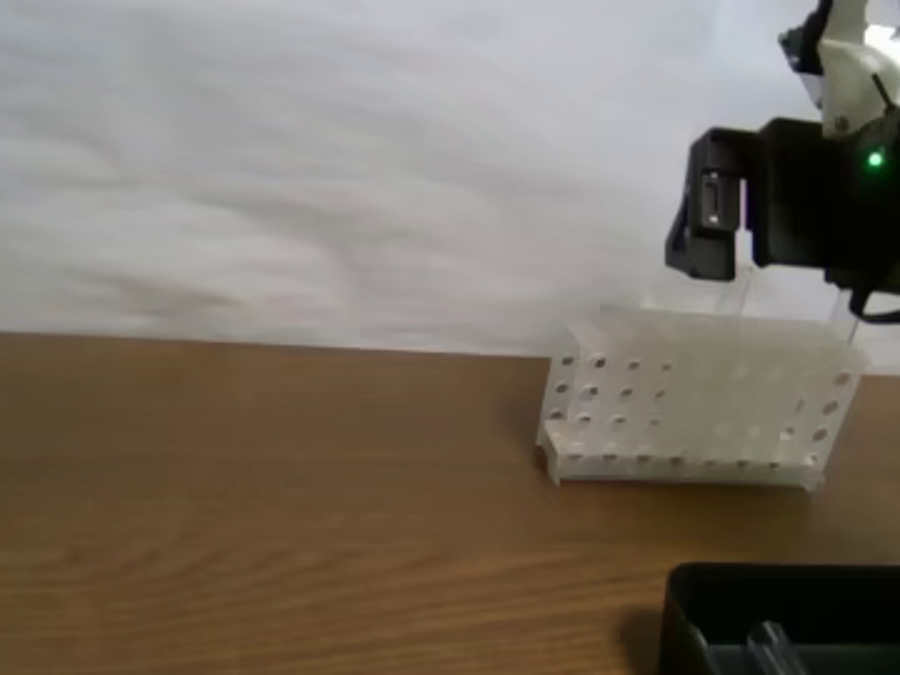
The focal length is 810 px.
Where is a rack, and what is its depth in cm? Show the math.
Position in the image: (703, 401)
Edge pixels: (545, 388), (850, 397)
Span in the image = √((850 - 545)² + (397 - 388)²) = 305 px
Physical span ≈ 18.5 cm
Depth = focal length × physical span / span in the image = 810 × 18.5 / 305 = 49.1 cm
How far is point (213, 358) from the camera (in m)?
0.60
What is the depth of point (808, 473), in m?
0.52
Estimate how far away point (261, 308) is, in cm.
61.8
